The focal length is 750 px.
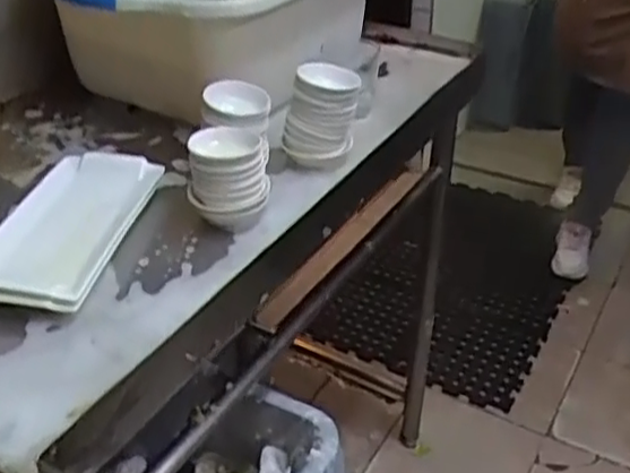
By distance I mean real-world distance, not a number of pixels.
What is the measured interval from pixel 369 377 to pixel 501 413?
32.9cm

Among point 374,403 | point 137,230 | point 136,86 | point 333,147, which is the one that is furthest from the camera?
point 374,403

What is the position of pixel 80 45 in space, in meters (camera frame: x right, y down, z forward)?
(-0.323, -0.263, 1.043)

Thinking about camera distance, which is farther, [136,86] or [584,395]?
[584,395]

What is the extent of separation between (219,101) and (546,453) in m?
1.170

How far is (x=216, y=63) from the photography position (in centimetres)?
112.9

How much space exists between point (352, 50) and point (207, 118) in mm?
274

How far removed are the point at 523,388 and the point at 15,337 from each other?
4.592ft

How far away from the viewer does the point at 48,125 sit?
103.7 cm

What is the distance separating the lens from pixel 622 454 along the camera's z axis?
1616 mm

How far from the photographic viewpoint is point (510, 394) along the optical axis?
1796 millimetres

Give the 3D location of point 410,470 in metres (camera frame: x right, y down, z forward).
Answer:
(0.202, 0.496, 1.593)

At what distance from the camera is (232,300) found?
2.333 feet

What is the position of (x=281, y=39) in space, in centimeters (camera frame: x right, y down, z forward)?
(-4.5, -26.5, 101.1)

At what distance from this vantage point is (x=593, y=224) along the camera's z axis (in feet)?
7.454

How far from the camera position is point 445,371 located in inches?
74.67

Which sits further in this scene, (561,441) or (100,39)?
(561,441)

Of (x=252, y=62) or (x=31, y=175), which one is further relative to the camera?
(x=252, y=62)

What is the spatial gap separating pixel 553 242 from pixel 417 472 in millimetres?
908

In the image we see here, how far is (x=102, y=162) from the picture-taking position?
2.864 feet

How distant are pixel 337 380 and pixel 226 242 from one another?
1074mm

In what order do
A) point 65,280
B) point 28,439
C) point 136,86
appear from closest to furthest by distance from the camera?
1. point 28,439
2. point 65,280
3. point 136,86

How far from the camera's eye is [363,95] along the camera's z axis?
3.384 feet
